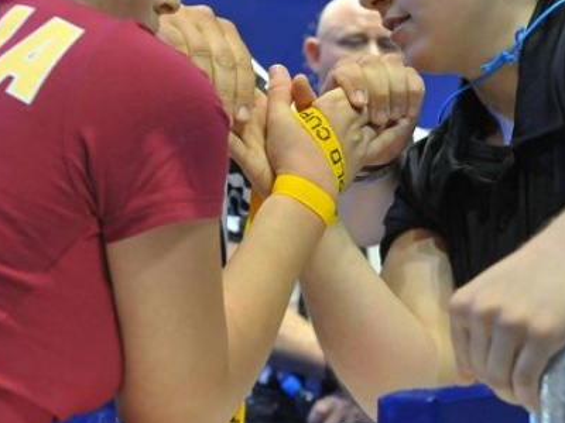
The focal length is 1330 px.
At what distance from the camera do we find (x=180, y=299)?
93 centimetres

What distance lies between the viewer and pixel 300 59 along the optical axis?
352cm

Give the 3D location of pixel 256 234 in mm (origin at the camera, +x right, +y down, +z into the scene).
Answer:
(-21, 19, 1079)

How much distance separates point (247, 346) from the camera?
1017 millimetres

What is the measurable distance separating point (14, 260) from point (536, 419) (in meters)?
0.35

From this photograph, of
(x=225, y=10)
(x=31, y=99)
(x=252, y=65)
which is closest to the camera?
(x=31, y=99)

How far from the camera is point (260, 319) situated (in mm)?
1035

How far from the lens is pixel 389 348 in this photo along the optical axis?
4.38 feet

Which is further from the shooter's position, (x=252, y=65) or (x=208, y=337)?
(x=252, y=65)

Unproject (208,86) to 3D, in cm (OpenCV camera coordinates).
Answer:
(-5, -9, 96)

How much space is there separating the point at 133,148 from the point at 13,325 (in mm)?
142

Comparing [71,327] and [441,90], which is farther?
[441,90]

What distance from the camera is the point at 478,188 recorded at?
4.70 feet

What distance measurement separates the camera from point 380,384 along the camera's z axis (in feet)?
4.41

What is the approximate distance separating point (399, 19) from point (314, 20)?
2159 mm

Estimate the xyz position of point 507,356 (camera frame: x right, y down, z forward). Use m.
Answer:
(0.14, 0.09, 0.80)

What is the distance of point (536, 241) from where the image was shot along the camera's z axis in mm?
857

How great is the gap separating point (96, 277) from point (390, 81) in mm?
555

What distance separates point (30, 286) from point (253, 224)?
258 mm

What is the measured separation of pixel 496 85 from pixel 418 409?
27.5 inches

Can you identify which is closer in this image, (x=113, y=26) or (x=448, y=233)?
(x=113, y=26)

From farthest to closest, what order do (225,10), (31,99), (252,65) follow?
(225,10)
(252,65)
(31,99)

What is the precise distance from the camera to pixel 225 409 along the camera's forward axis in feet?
3.27
